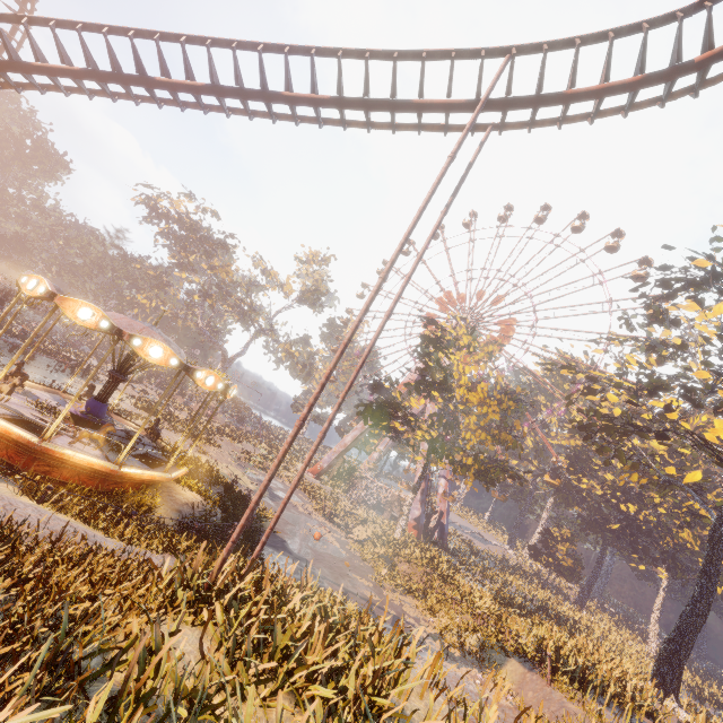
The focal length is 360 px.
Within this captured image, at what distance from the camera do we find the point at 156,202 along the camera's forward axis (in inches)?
2008

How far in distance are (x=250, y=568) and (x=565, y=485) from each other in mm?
55485

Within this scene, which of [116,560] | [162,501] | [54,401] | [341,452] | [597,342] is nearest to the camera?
[116,560]

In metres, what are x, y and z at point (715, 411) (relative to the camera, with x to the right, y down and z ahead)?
(19.29, 2.74, 19.69)

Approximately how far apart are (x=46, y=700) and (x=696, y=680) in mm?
59514

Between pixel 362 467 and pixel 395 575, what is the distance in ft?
89.7

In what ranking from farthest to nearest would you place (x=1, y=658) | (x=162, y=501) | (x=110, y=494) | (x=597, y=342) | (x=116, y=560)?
(x=597, y=342) → (x=162, y=501) → (x=110, y=494) → (x=116, y=560) → (x=1, y=658)

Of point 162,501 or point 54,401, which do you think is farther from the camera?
point 54,401

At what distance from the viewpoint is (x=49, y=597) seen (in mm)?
4980

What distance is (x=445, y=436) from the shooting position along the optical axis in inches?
928

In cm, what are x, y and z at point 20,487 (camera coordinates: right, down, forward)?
(-855, 316, 907)

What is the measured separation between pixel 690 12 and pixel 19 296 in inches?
818

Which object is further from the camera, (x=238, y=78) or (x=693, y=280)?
(x=693, y=280)

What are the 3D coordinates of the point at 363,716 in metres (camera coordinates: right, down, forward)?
(0.03, 5.70, 5.80)

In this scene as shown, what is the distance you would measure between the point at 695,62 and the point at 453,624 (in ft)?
73.6

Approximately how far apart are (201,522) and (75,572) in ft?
23.4

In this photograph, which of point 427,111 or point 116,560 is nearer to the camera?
point 116,560

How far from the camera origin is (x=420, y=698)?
7.68m

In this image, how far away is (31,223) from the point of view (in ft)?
224

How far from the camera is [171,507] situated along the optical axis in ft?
39.7

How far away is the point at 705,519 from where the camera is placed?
25.7 meters

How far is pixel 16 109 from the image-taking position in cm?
7469

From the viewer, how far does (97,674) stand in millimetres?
4016
